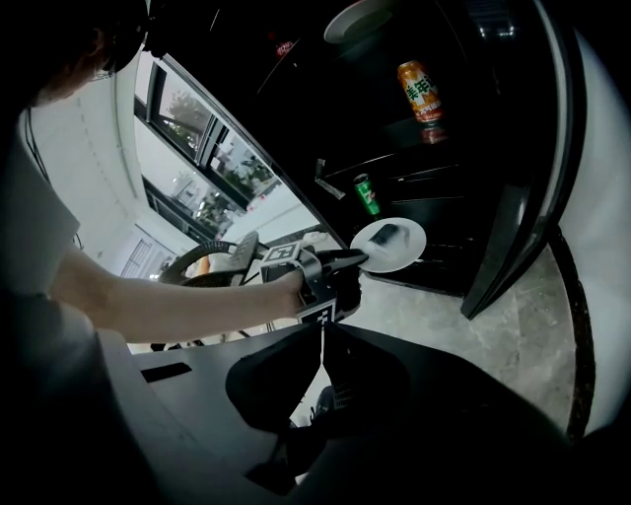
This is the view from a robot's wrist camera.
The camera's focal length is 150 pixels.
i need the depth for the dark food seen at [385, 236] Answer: 10.9in.
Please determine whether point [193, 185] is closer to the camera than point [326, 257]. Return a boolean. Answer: false
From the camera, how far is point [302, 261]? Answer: I'd estimate 8.6in.
